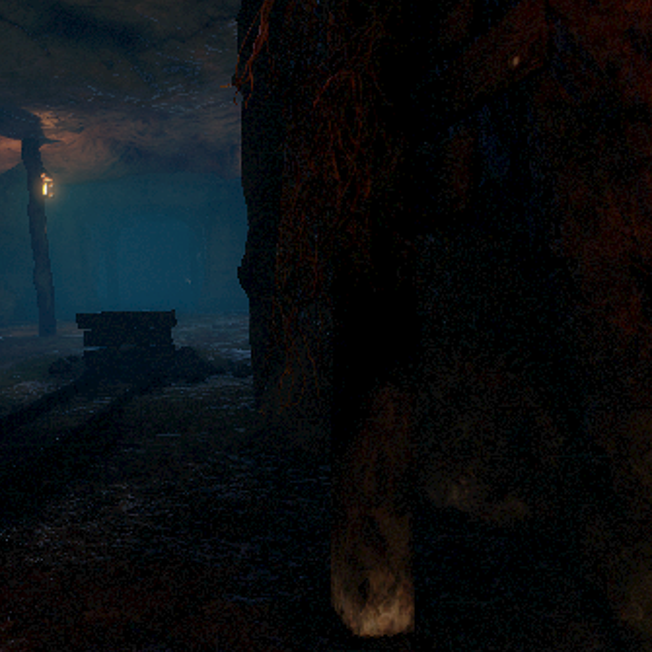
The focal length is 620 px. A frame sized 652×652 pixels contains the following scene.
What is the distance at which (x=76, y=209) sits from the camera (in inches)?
1002

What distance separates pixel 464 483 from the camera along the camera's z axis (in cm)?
300

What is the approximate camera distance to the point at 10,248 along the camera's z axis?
74.2 feet

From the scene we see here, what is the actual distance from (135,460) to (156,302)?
3228cm

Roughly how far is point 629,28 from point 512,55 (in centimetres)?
29

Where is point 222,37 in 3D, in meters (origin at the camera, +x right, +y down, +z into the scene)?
(-1.60, -4.25, 9.82)

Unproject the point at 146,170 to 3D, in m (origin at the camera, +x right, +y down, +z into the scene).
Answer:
(-5.90, -4.89, 20.63)

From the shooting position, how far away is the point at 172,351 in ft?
25.0

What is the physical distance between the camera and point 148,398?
5.73 m

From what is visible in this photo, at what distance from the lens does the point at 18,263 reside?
23.0 metres

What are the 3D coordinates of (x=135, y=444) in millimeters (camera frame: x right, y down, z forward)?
(-1404, 891, 4418)

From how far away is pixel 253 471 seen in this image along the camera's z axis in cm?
375

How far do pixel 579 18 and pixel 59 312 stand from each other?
79.0 ft

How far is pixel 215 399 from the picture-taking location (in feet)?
18.5

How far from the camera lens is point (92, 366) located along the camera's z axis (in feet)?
25.8

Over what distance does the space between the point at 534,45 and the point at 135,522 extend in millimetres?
2548

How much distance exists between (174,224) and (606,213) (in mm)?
35490
